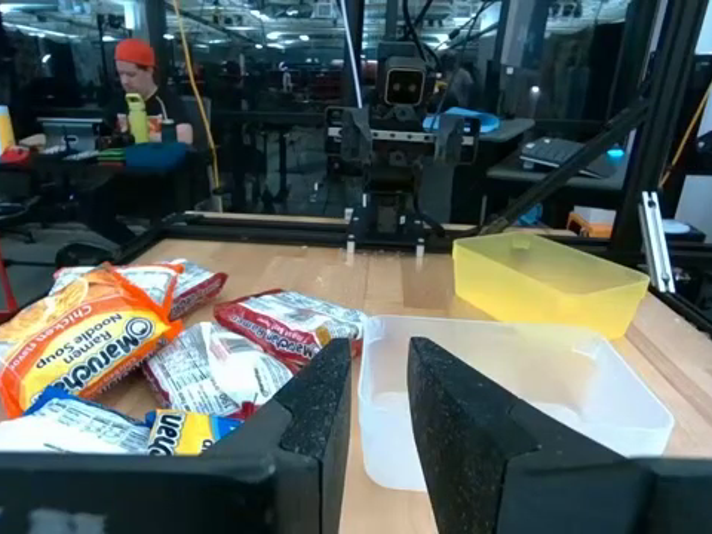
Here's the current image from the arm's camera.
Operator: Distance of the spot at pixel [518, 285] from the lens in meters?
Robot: 0.52
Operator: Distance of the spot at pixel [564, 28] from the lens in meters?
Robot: 3.32
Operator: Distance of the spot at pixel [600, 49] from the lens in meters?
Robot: 3.38
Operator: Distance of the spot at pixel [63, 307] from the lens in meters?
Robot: 0.37
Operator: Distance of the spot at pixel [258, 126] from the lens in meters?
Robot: 3.33
